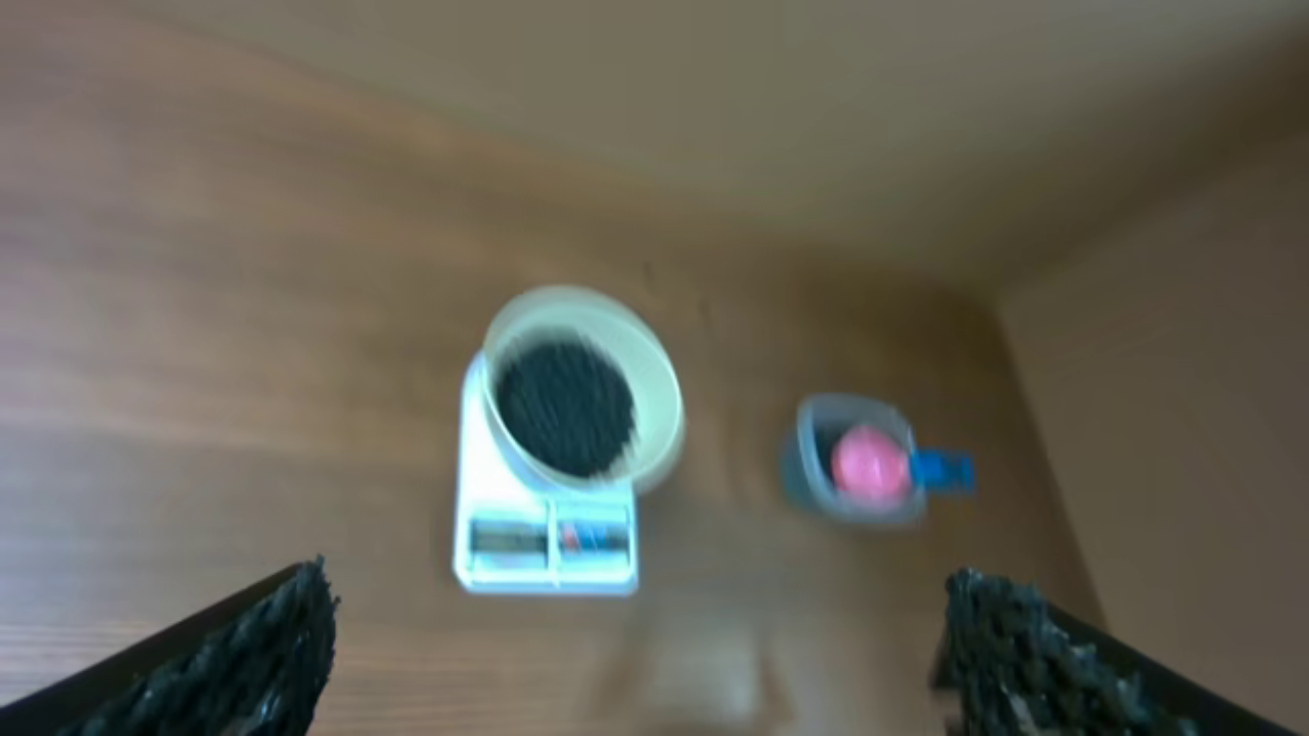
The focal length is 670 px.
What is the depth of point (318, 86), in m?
0.627
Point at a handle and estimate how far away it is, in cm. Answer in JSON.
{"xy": [937, 469], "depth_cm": 69.3}
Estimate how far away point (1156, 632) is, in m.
0.821
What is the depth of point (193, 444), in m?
0.456
